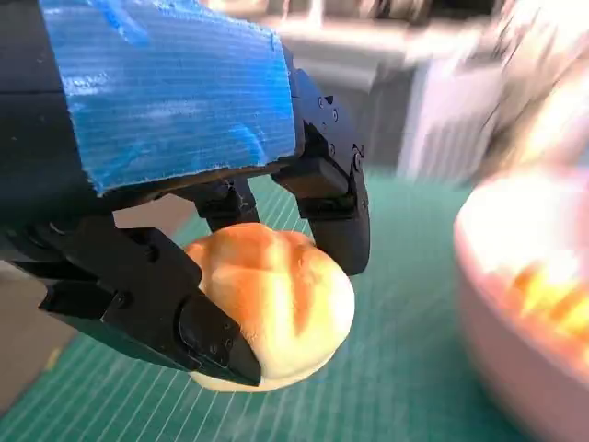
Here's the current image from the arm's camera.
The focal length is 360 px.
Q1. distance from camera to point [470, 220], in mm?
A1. 211 mm

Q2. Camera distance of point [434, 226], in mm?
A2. 361 mm

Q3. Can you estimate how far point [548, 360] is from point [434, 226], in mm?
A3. 244 mm

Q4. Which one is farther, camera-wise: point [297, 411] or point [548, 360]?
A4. Point [297, 411]

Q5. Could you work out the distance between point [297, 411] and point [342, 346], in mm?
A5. 54 mm

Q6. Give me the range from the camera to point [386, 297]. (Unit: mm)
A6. 277 mm

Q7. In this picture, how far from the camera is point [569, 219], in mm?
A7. 258 mm

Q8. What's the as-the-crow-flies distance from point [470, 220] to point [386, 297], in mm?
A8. 94 mm

